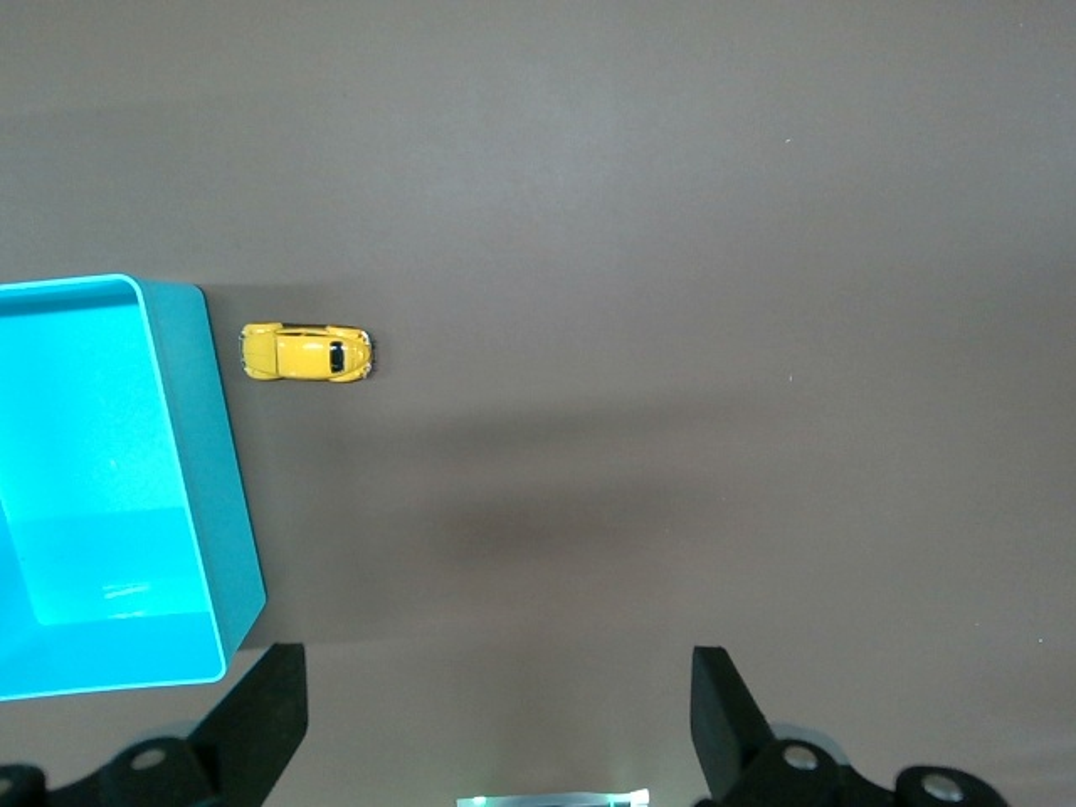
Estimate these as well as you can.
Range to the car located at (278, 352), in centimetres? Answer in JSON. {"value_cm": 51.4}
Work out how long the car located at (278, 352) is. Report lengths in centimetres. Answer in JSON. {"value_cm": 10.6}
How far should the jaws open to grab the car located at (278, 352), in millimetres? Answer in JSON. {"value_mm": 43}
